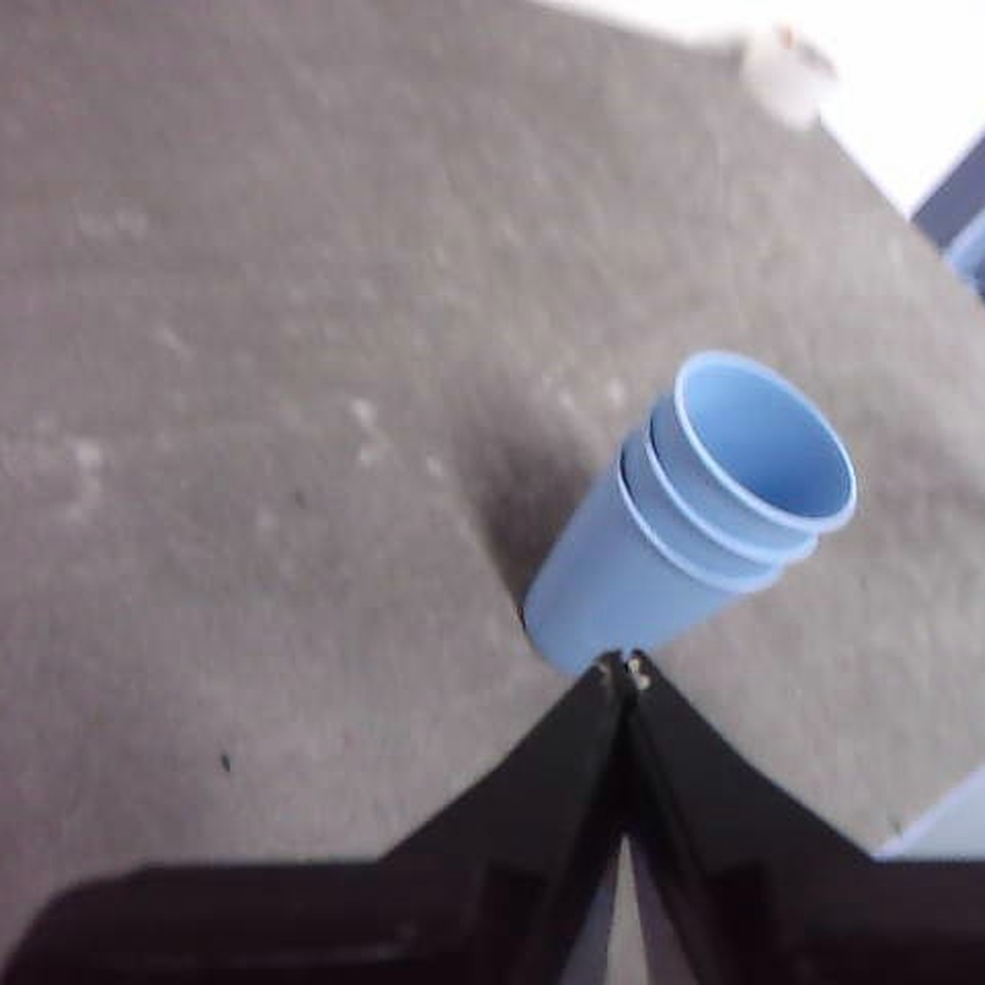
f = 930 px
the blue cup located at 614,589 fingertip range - 238 millimeters.
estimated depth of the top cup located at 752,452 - 392 millimeters.
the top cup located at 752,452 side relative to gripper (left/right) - Right.
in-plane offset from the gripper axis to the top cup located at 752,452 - 54 millimeters right, then 49 millimeters down.
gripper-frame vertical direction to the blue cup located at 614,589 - Down.
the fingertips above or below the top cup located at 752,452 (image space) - Below.
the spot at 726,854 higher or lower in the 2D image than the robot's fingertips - Lower.
